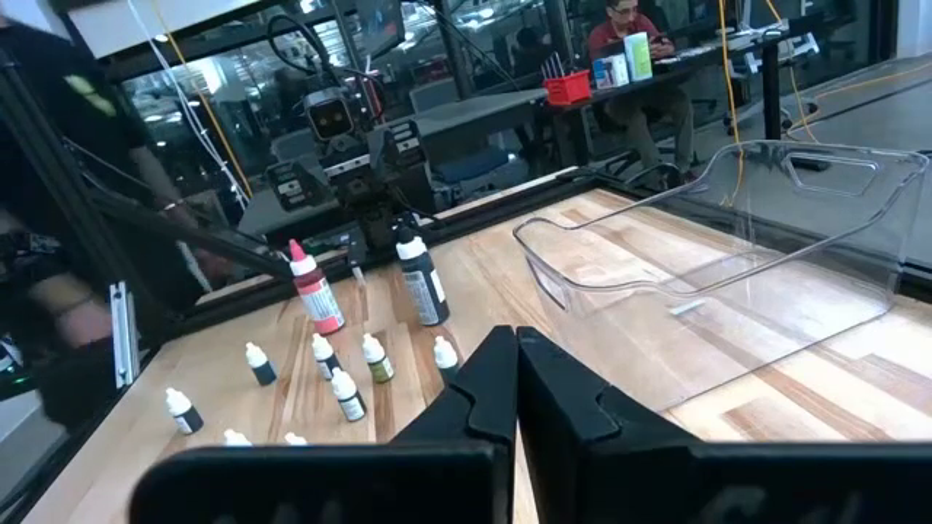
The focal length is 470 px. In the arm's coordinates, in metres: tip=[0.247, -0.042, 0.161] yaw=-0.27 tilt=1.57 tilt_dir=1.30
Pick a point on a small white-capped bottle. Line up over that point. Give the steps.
Small white-capped bottle: at (344, 386)
Spot straight below the gripper: below the image
Offset right in the image ≈ -0.166 m
Offset up in the image ≈ 0.233 m
Image right, in the arm's axes = (cos(yaw), sin(yaw)) = (cos(-0.27), sin(-0.27)) = (0.964, -0.267)
Image up, in the arm's axes = (-sin(yaw), cos(yaw)) = (0.267, 0.964)
Move = offset right × image right + offset up × image up = -0.166 × (0.964, -0.267) + 0.233 × (0.267, 0.964) = (-0.098, 0.269) m
Target = tip + move = (0.247, -0.042) + (-0.098, 0.269) = (0.149, 0.227) m
Length of the move = √((-0.098)² + 0.269²) = 0.286 m
Lined up before moving (within 0.02 m)? 0.286 ≥ 0.02, so no
